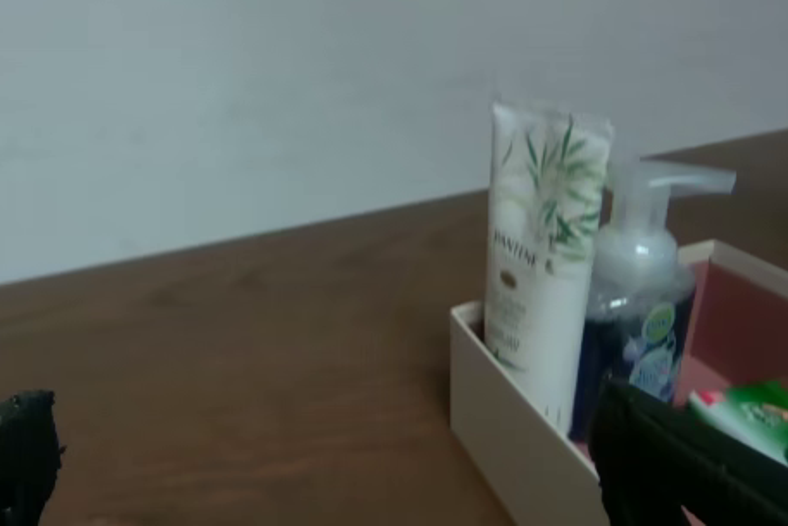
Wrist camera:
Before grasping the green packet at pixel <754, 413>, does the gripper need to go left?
no

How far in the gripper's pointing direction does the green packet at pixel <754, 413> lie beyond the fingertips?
Looks like 15.9 cm.

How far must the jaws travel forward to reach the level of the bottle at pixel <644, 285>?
Approx. 17.9 cm.

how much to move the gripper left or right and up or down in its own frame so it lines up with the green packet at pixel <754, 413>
Shift 24.6 cm to the right and 16.2 cm down.

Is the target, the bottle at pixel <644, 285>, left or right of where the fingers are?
Going by the photo, right.

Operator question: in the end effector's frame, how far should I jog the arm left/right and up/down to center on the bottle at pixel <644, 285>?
To line the gripper up with the bottle at pixel <644, 285> in its own frame, it should move 17.6 cm to the right and 9.0 cm down.

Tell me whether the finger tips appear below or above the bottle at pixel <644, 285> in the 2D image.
In the 2D image, the finger tips are below the bottle at pixel <644, 285>.

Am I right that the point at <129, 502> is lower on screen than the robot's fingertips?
Yes.

